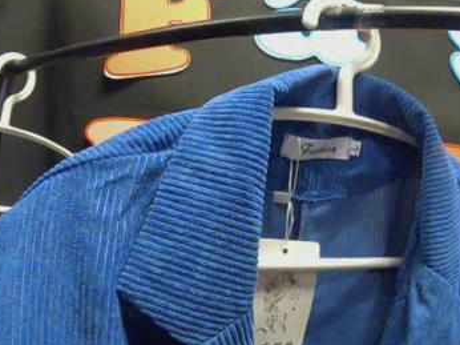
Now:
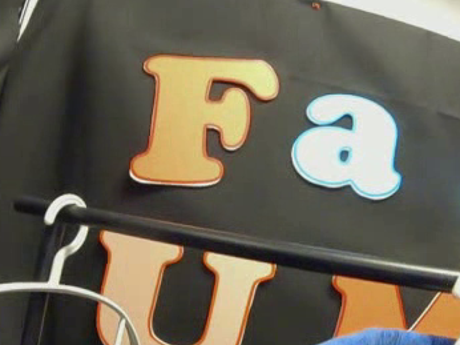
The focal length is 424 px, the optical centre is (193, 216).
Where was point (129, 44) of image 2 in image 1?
out of view
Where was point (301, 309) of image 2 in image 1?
hidden
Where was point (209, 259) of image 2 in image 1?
hidden
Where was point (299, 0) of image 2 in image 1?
out of view
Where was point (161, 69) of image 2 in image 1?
out of view
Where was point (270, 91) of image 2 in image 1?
out of view
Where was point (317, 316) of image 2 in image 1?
hidden
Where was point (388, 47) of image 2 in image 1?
out of view
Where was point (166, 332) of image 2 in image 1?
hidden
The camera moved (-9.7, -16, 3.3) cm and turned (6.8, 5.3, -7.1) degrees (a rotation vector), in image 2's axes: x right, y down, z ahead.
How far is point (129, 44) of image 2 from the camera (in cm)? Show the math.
Same point in image 1: out of view, so can't triangulate
Estimated depth ~ 86.3 cm
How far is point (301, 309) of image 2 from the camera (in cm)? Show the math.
Same point in image 1: hidden, so can't triangulate
Estimated depth ~ 73.7 cm
